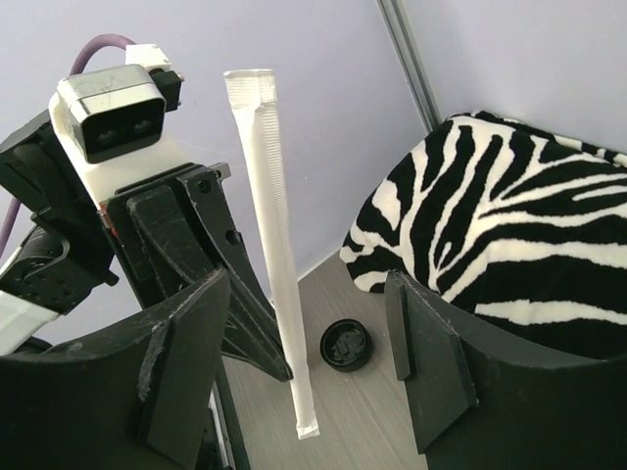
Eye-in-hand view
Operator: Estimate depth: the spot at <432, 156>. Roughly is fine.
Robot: 0.66 meters
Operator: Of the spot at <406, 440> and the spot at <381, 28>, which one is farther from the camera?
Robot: the spot at <381, 28>
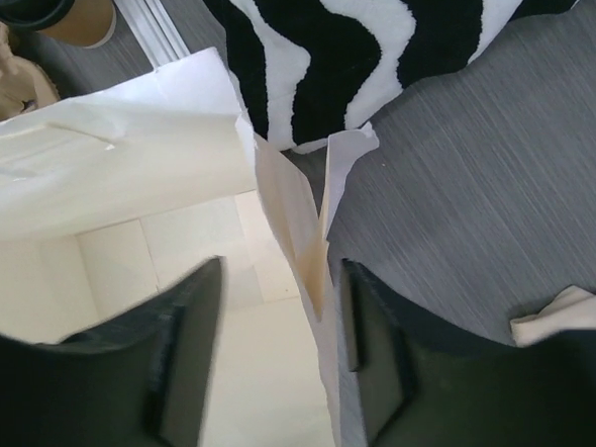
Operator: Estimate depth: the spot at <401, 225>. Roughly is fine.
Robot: 0.40 meters
